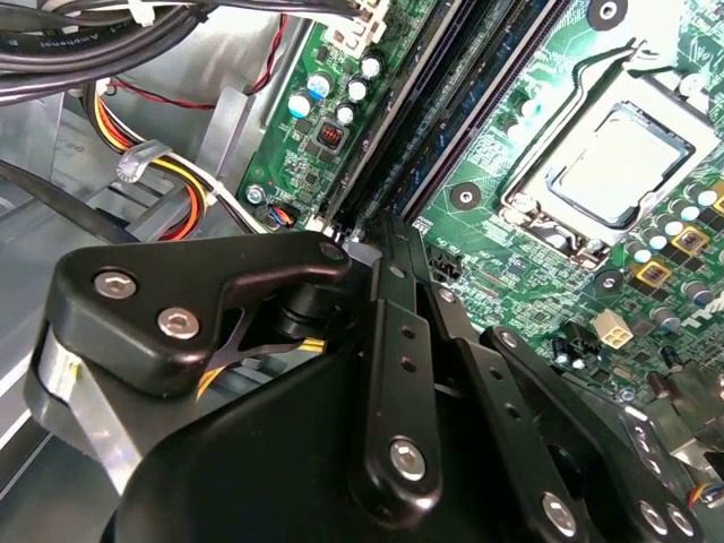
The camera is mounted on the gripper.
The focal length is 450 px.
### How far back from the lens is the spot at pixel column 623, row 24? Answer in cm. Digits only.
14.1

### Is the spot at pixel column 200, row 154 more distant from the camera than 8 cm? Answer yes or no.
Yes.

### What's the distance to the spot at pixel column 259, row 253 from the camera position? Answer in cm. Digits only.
10.1

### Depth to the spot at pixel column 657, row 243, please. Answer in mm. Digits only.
172

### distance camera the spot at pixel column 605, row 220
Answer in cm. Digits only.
17.2

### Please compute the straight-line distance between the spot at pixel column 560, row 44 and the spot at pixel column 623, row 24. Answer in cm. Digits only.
1.9

